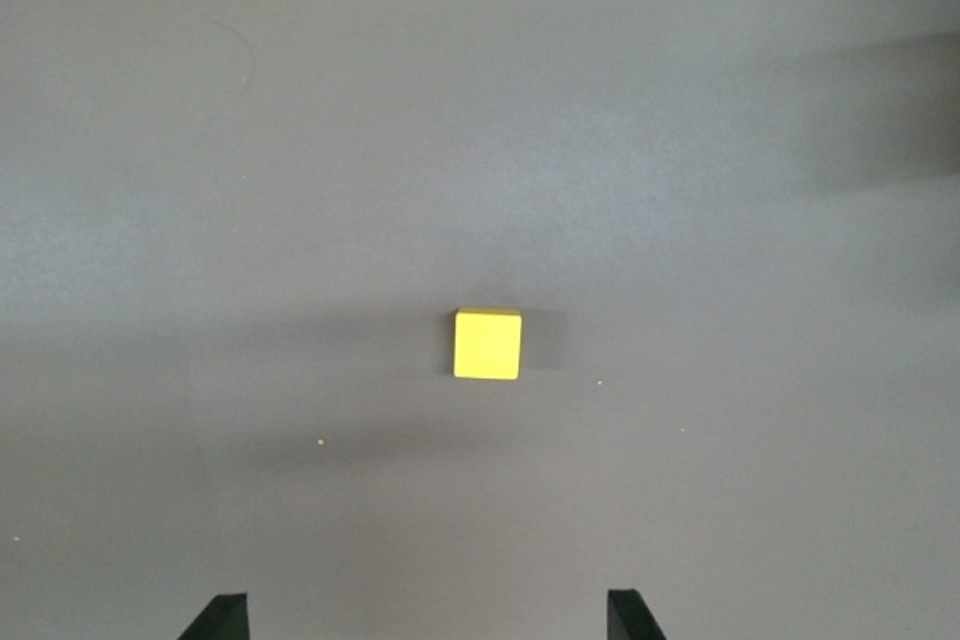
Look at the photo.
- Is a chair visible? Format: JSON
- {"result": false}
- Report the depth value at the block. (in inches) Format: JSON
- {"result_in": 18}
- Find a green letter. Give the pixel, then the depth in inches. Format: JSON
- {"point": null, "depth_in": null}
